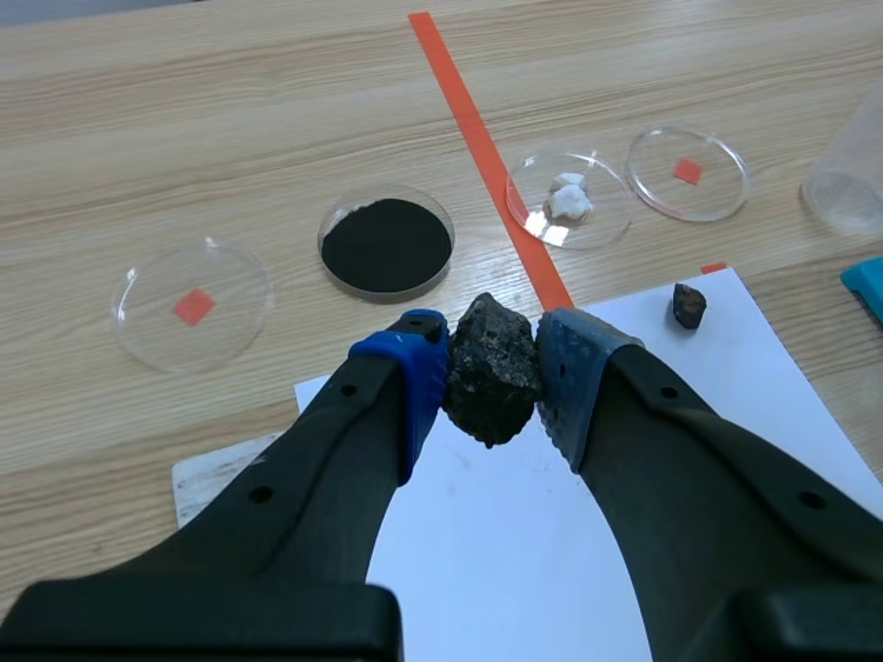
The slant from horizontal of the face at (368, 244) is 2°.
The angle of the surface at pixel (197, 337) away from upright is 89°.
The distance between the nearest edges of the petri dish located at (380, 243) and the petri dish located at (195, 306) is 3.3cm.
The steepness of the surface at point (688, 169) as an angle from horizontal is 0°.
